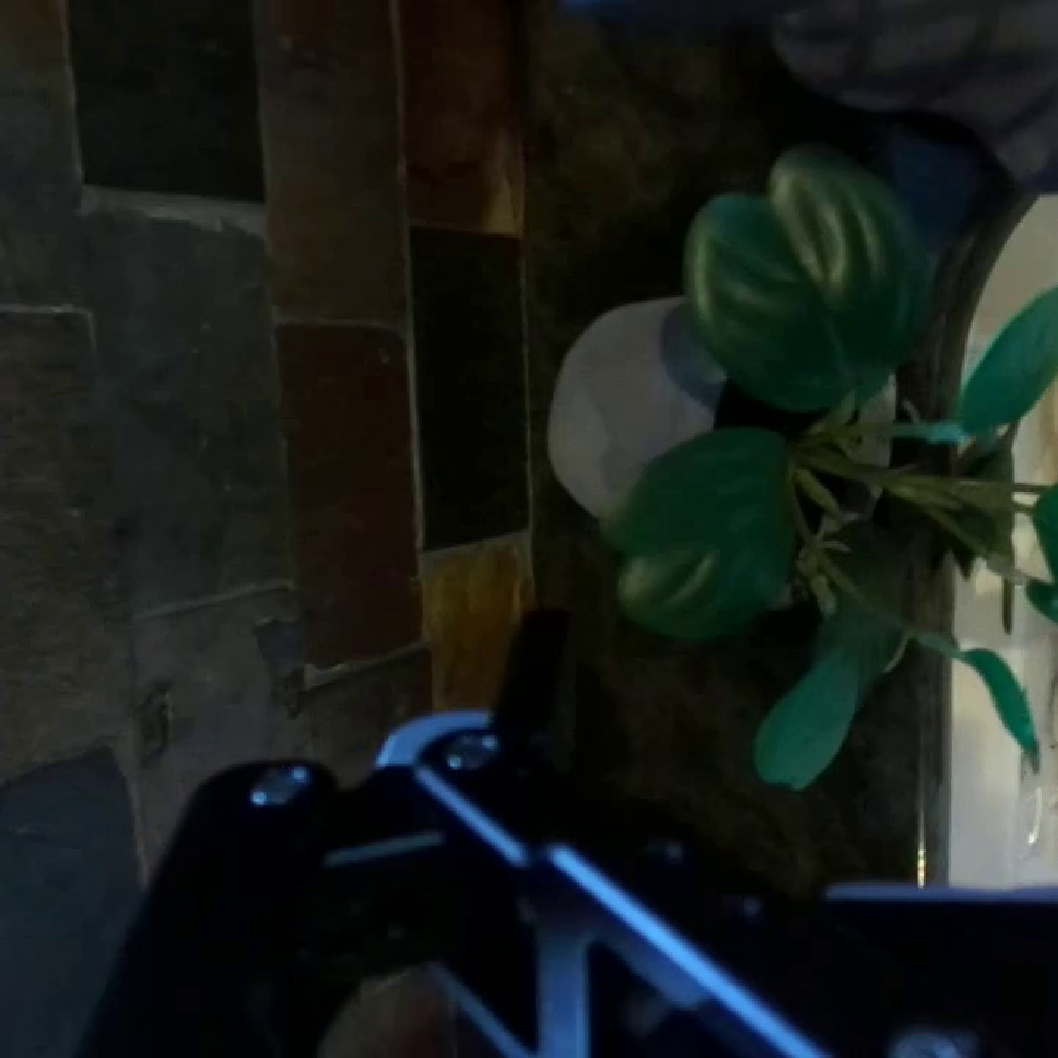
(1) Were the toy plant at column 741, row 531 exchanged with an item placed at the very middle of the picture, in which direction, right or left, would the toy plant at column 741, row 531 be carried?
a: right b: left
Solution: b: left
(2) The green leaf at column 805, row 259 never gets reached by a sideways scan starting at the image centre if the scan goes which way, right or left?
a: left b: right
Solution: a: left
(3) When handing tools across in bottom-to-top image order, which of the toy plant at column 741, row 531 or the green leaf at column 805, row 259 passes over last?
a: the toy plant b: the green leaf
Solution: b: the green leaf
